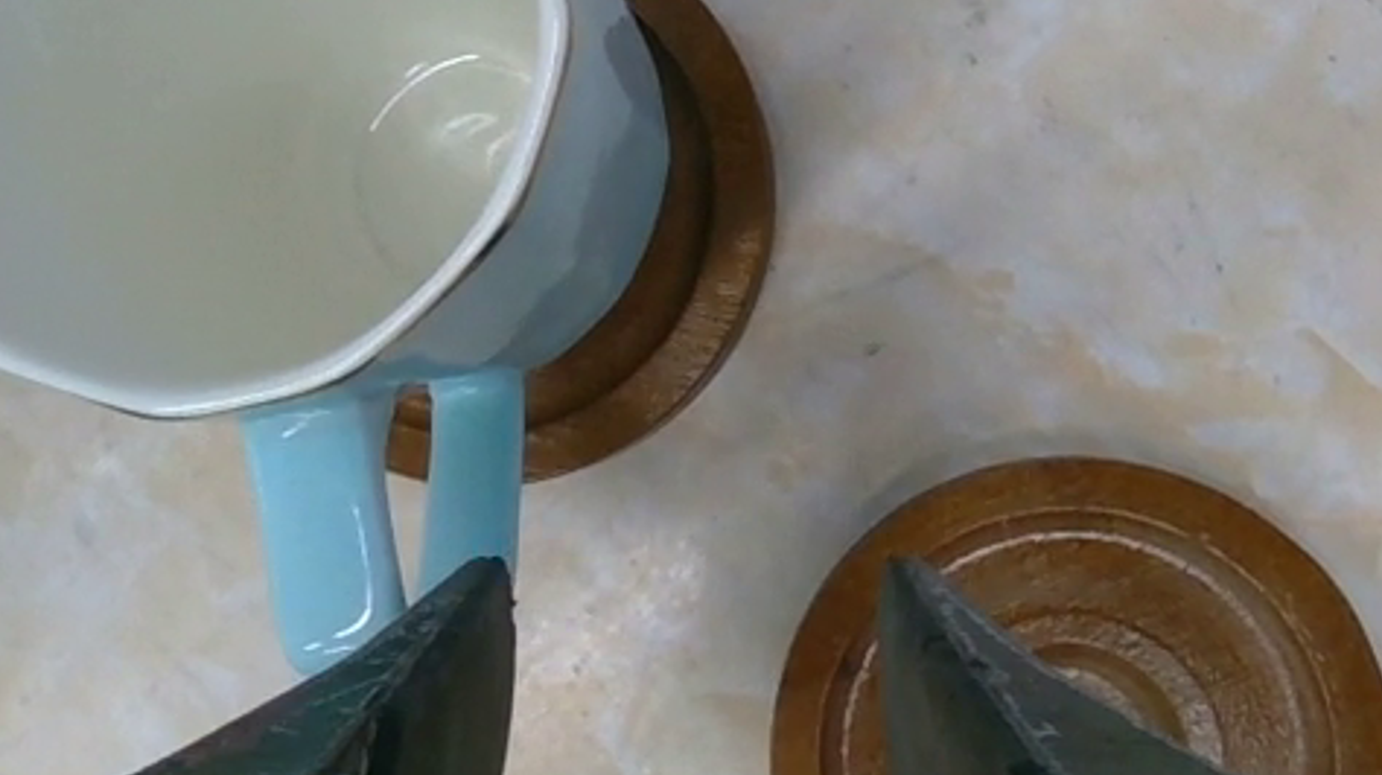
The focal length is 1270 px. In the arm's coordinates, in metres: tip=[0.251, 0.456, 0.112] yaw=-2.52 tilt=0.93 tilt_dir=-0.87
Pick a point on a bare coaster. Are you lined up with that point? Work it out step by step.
Bare coaster: at (1126, 636)
Going straight down, the gripper lands at: (758, 541)
Error right in the image ~ 0.067 m
Error up in the image ~ -0.017 m
Image right, in the arm's axes = (cos(yaw), sin(yaw)) = (cos(-2.52), sin(-2.52)) = (-0.813, -0.582)
Image up, in the arm's axes = (-sin(yaw), cos(yaw)) = (0.582, -0.813)
Move = error right * image right + error up * image up = 0.067 * (-0.813, -0.582) + (-0.017) * (0.582, -0.813) = (-0.064, -0.025) m
Target = tip + move = (0.251, 0.456) + (-0.064, -0.025) = (0.187, 0.431) m
Length of the move = sqrt((-0.064)**2 + (-0.025)**2) = 0.069 m
Lined up (within 0.02 m)? 0.069 >= 0.02, so no
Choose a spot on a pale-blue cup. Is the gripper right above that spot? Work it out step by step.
Pale-blue cup: at (164, 21)
Going straight down, the gripper lands at: (758, 541)
Error right in the image ~ -0.074 m
Error up in the image ~ 0.072 m
Image right, in the arm's axes = (cos(yaw), sin(yaw)) = (cos(-2.52), sin(-2.52)) = (-0.813, -0.582)
Image up, in the arm's axes = (-sin(yaw), cos(yaw)) = (0.582, -0.813)
Move = error right * image right + error up * image up = -0.074 * (-0.813, -0.582) + 0.072 * (0.582, -0.813) = (0.102, -0.015) m
Target = tip + move = (0.251, 0.456) + (0.102, -0.015) = (0.353, 0.441) m
Length of the move = sqrt(0.102**2 + (-0.015)**2) = 0.103 m
Lined up (within 0.02 m)? 0.103 >= 0.02, so no
